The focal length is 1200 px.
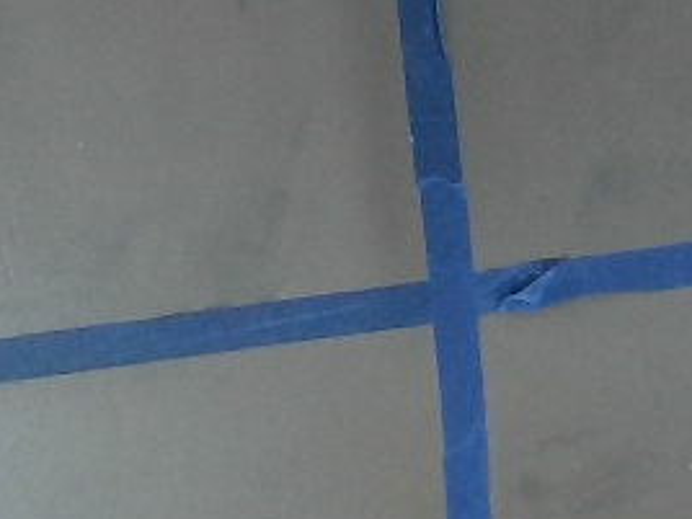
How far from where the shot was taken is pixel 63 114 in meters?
0.25

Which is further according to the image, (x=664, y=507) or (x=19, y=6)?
(x=664, y=507)

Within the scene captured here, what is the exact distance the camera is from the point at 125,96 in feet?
0.81

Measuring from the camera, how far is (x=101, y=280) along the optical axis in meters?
0.26

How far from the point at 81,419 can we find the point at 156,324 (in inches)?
1.09

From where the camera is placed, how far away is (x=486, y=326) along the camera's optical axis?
0.869ft

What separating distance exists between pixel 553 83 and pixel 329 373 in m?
0.08

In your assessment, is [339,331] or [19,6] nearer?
[19,6]

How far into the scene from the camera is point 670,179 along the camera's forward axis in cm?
26.2

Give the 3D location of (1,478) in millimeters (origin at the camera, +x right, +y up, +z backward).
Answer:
(-77, -49, -261)

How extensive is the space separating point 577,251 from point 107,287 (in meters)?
0.10

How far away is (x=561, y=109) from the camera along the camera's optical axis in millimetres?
257

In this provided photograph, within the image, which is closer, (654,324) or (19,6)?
(19,6)

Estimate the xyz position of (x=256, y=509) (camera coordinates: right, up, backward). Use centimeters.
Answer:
(-2.0, -5.7, -26.9)

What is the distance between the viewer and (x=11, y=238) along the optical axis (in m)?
0.25

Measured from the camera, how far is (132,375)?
10.22 inches

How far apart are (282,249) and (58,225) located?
0.05 m

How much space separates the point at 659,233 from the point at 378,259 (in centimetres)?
6.1

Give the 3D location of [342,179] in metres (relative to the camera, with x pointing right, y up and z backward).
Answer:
(-0.001, 0.017, -0.255)

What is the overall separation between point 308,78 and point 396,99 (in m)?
0.02

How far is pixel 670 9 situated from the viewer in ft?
0.83
